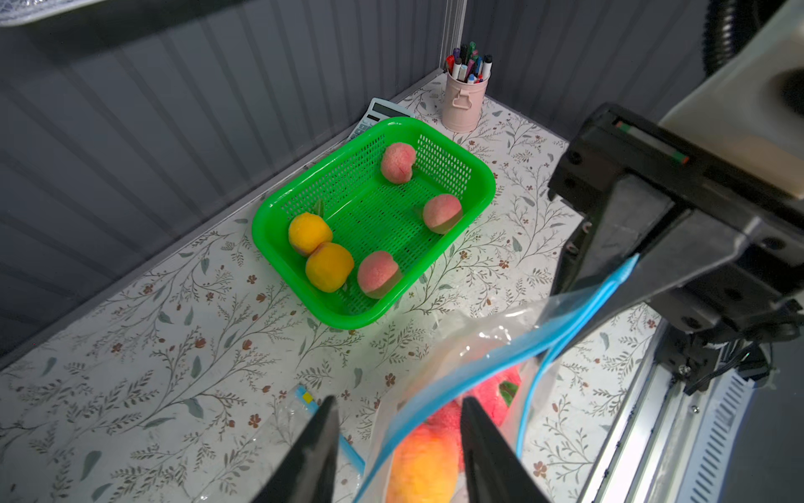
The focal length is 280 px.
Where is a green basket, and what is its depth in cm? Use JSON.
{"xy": [261, 226], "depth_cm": 43.5}
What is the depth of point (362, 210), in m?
0.57
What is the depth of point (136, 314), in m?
0.47
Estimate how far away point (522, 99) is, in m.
0.75
